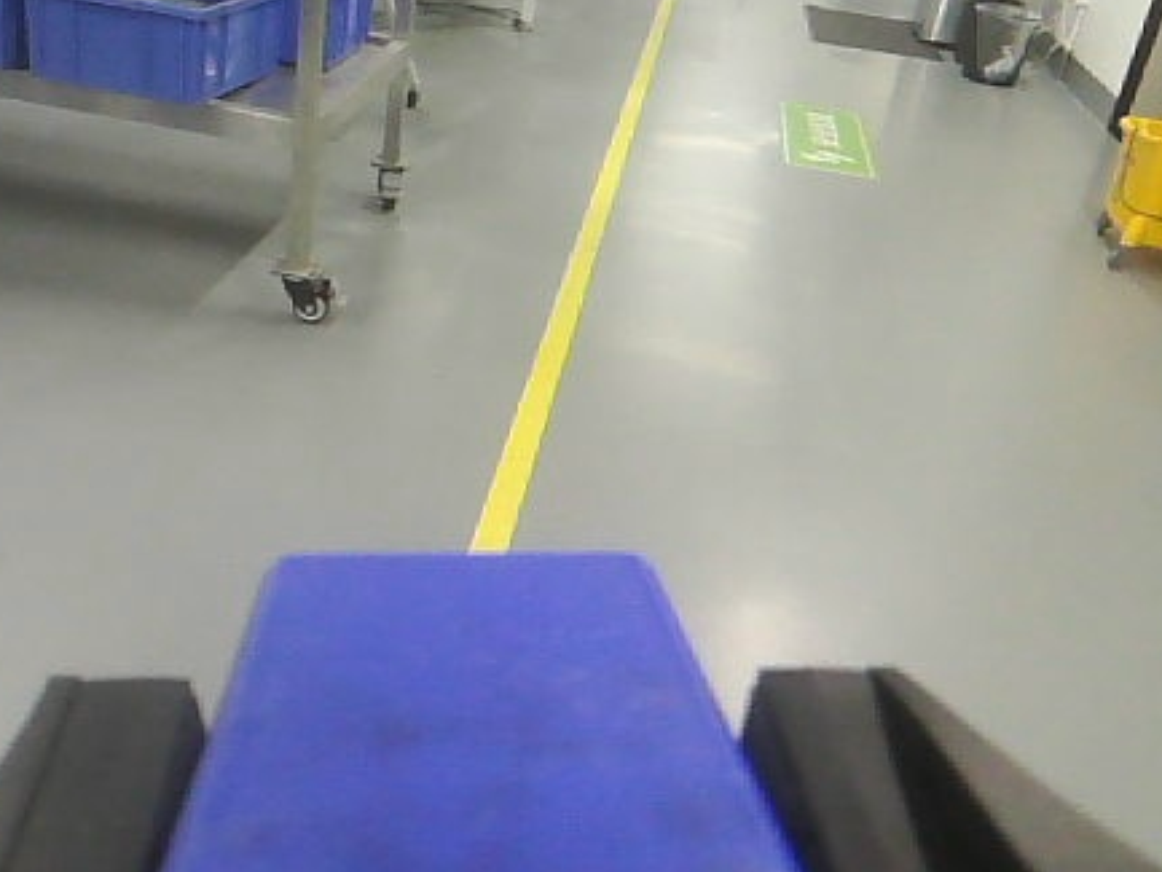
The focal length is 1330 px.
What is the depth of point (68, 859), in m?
0.09
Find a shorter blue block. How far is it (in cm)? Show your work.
Position in the image: (484, 854)
Edge pixels: (181, 822), (774, 822)
Apparent size = 774 - 181 = 593 px
Physical size: about 3.9 cm
Depth = focal length * physical size / apparent size = 1330 * 3.9 / 593 = 8.7 cm
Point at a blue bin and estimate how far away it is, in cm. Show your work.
Position in the image: (143, 22)
Edge pixels: (24, 2), (278, 46)
Apparent size = sqrt((278 - 24)^2 + (46 - 2)^2) = 258 px
Physical size: about 48.1 cm
Depth = focal length * physical size / apparent size = 1330 * 48.1 / 258 = 248.0 cm
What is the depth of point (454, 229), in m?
3.07
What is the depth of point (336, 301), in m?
2.64
